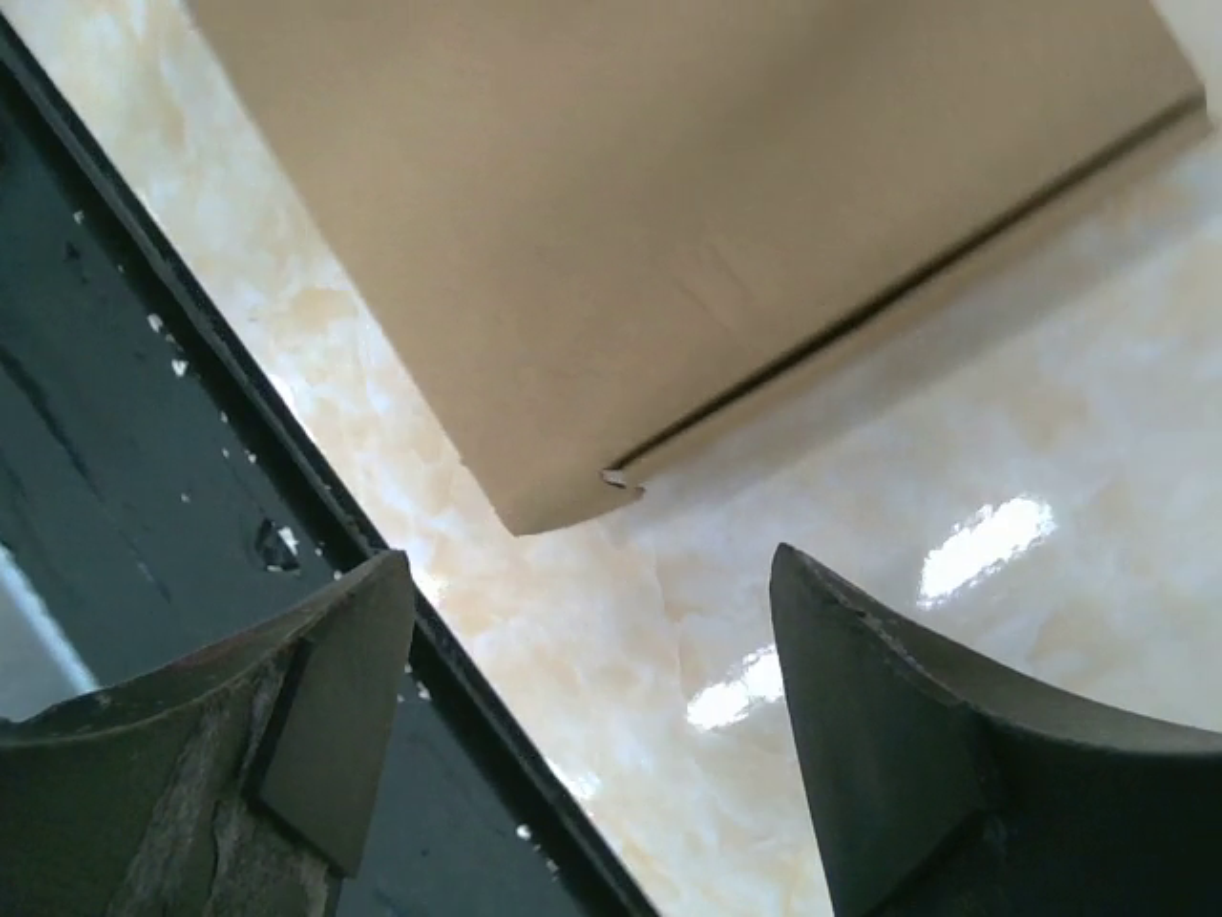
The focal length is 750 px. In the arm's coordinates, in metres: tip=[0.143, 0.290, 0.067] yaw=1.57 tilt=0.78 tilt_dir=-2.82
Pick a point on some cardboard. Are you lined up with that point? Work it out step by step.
Cardboard: pixel (617, 218)
Spot straight below the gripper: (659, 511)
Offset right in the image ≈ -0.002 m
Offset up in the image ≈ 0.070 m
Image right, in the arm's axes = (cos(yaw), sin(yaw)) = (cos(1.57), sin(1.57)) = (0.001, 1.000)
Image up, in the arm's axes = (-sin(yaw), cos(yaw)) = (-1.000, 0.001)
Move = offset right × image right + offset up × image up = -0.002 × (0.001, 1.000) + 0.070 × (-1.000, 0.001) = (-0.070, -0.002) m
Goal = tip + move = (0.143, 0.290) + (-0.070, -0.002) = (0.073, 0.288) m
Length of the move = √((-0.070)² + (-0.002)²) = 0.070 m
Lined up (within 0.02 m)? 0.070 ≥ 0.02, so no
